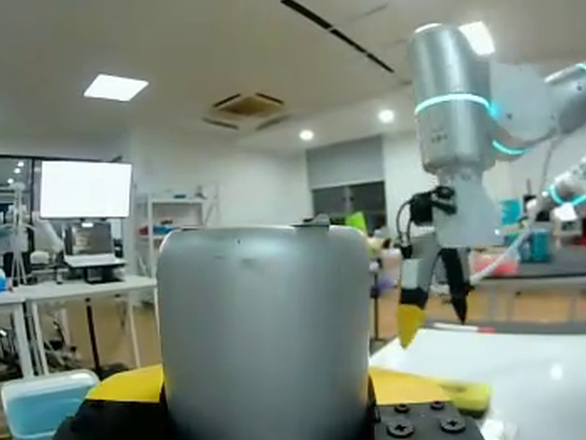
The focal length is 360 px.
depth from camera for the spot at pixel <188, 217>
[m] 5.175 metres
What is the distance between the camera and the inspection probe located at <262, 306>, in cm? 7.2 centimetres
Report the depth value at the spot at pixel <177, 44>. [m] 2.708 metres
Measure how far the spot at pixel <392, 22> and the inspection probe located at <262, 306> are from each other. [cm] 309.9 centimetres
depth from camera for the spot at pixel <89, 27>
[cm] 217.4 centimetres
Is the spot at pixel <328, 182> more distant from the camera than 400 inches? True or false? false
